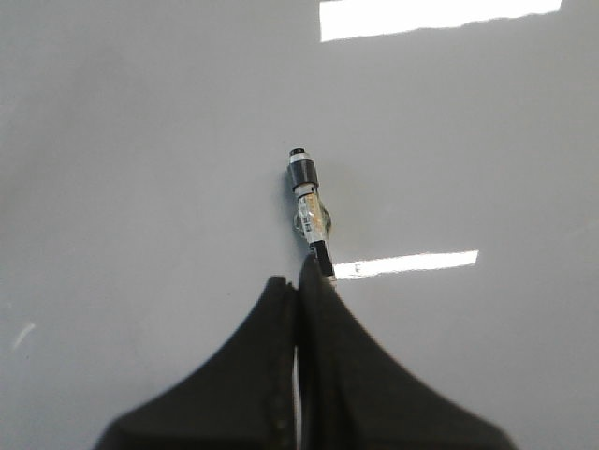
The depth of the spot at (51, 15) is seventeen inches.
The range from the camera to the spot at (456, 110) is sixteen inches.
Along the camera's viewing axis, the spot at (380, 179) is sixteen inches out.
